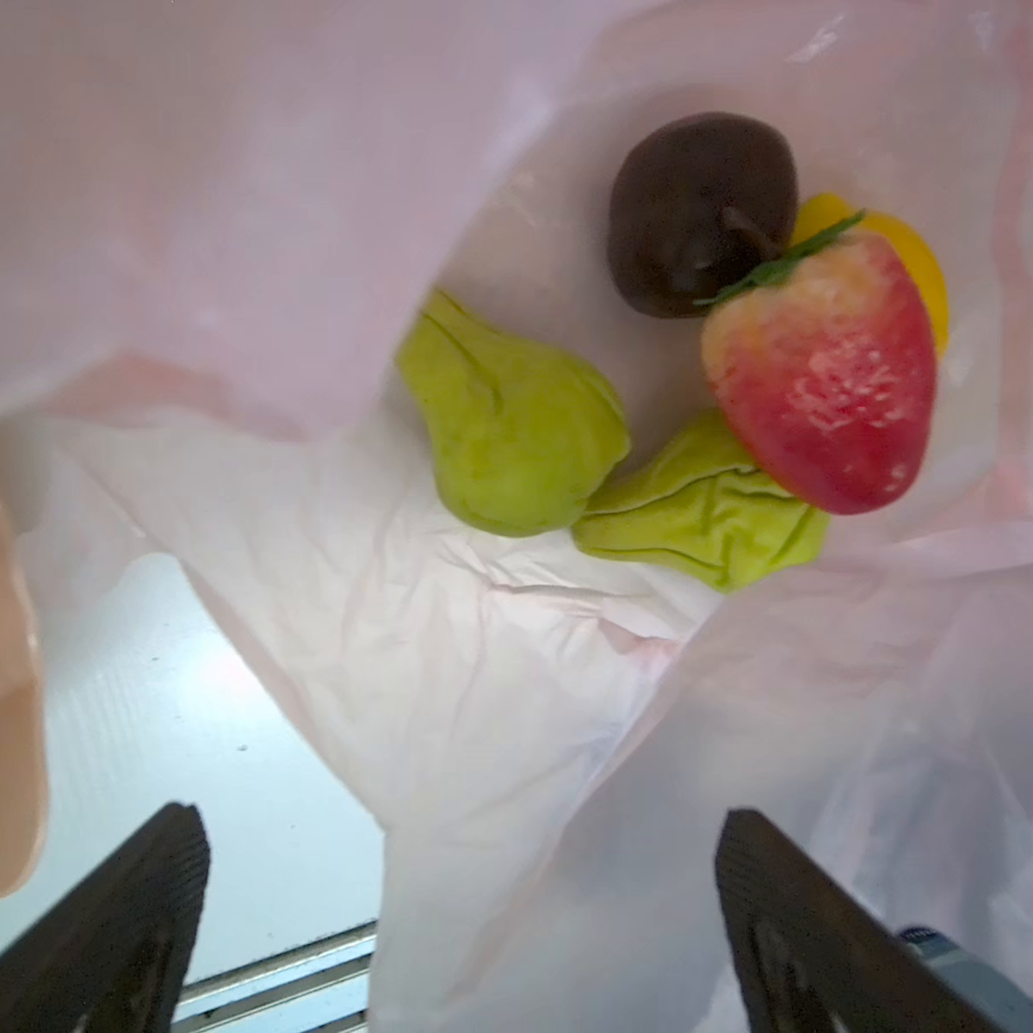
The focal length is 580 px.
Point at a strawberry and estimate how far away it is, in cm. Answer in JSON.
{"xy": [819, 353], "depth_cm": 15.4}
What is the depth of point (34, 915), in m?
0.227
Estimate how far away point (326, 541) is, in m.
0.219
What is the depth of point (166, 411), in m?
0.196
